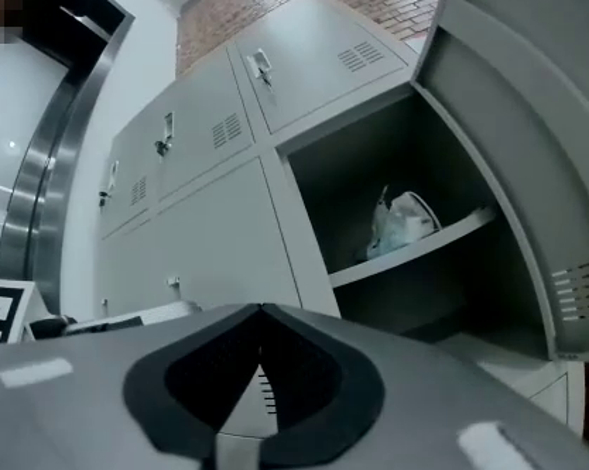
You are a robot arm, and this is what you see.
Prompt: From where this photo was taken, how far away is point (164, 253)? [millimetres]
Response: It's about 365mm away.

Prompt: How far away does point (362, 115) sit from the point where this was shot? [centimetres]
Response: 29.6cm from the camera.

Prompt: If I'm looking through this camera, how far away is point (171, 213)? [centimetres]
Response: 37.7cm, roughly.

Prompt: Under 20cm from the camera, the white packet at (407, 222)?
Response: nope

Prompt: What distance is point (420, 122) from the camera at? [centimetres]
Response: Roughly 30.9cm.

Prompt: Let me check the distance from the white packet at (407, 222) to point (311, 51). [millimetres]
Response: That's roughly 362mm.

